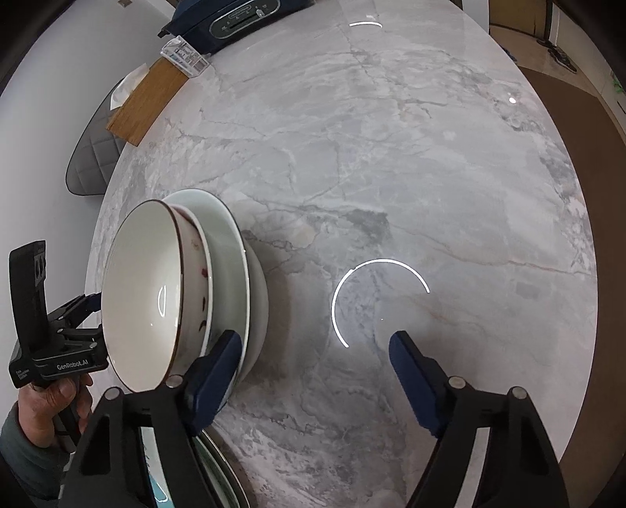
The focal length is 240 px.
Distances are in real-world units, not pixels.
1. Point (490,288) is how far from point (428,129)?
The straight-line distance between point (428,129) and point (490,288) is 12.9 centimetres.
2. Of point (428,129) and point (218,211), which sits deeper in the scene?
Of point (428,129) and point (218,211), the more distant from the viewpoint is point (428,129).
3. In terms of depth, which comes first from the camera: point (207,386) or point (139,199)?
In this photo, of point (207,386) and point (139,199), the one closer to the camera is point (207,386).
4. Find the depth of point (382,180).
The camera is separated from point (382,180) by 15.8 centimetres.
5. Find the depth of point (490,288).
Looking through the camera, point (490,288) is about 12.0 centimetres away.
